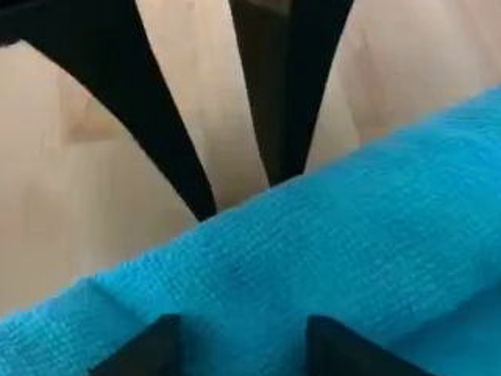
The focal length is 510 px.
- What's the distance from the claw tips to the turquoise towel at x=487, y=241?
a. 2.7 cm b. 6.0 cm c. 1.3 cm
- b
